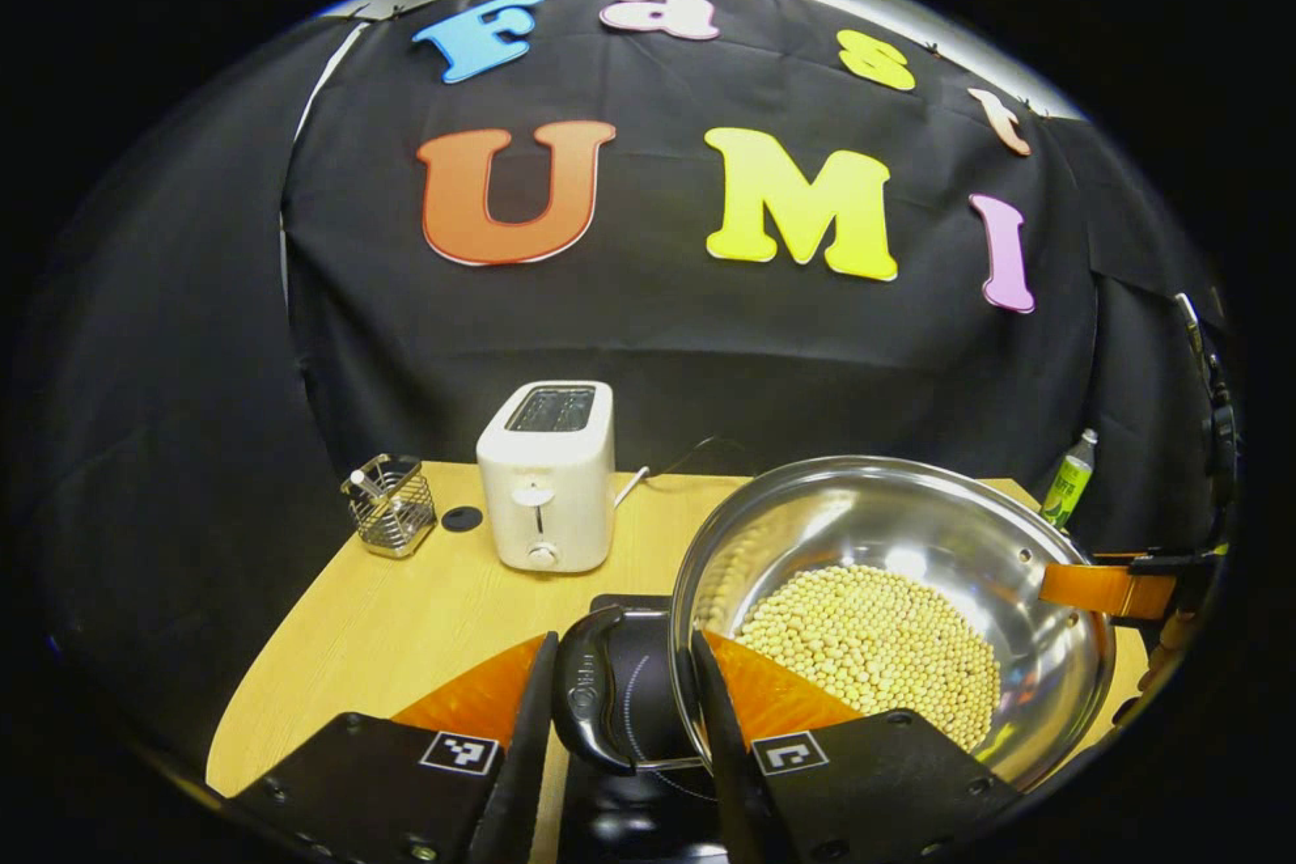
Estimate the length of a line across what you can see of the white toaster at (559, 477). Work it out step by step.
Real size ≈ 11.4 cm
Edge pixels: (482, 477), (609, 477)
Size in pixels = 609 − 482 = 127 px
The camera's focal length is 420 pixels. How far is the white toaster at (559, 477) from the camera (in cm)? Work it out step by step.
Depth = focal length × real size ÷ size in pixels = 420 × 11.4 ÷ 127 = 37.7 cm
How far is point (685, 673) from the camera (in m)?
0.12
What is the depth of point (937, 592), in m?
0.20
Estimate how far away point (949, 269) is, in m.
0.52
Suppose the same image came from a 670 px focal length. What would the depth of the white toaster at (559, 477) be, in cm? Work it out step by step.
Depth = focal length × real size ÷ size in pixels = 670 × 11.4 ÷ 127 = 60.1 cm
